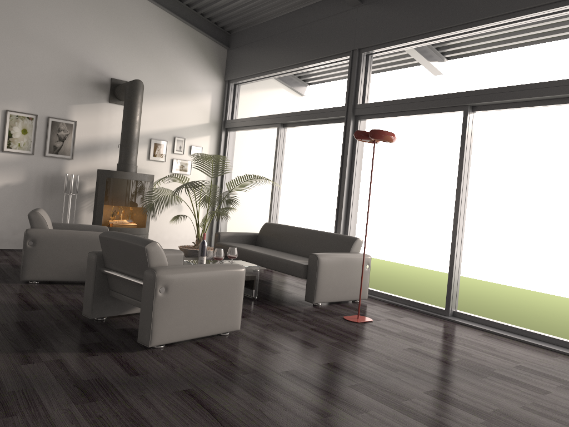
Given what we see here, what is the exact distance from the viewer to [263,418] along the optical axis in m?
2.42

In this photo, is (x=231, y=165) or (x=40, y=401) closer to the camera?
(x=40, y=401)

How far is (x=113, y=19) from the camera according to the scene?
762 cm

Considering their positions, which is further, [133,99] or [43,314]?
[133,99]

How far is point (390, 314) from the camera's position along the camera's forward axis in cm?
503

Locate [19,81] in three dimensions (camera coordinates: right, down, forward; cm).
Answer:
(-370, -158, 687)

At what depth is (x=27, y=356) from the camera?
2951 millimetres

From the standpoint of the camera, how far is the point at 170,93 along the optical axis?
8262 mm

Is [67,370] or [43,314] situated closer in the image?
[67,370]

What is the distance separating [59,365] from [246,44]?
21.7 feet

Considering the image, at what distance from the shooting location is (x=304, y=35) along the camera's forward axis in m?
7.18

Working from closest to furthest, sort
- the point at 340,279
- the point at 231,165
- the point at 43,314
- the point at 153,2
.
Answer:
the point at 43,314, the point at 340,279, the point at 153,2, the point at 231,165

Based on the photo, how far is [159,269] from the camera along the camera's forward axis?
326 centimetres

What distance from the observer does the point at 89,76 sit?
7443 millimetres

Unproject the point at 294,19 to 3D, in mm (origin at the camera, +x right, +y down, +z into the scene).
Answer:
(154, -2630, 7393)

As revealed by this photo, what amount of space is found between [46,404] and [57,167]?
5.54 metres

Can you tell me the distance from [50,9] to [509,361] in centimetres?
722

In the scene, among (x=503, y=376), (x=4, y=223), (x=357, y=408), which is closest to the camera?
(x=357, y=408)

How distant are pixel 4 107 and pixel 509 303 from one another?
725 cm

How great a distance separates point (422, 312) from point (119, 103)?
5.46 metres

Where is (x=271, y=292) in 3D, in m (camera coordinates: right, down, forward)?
(-0.14, 1.11, 5.58)

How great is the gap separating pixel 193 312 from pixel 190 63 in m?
5.97

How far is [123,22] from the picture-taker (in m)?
7.72
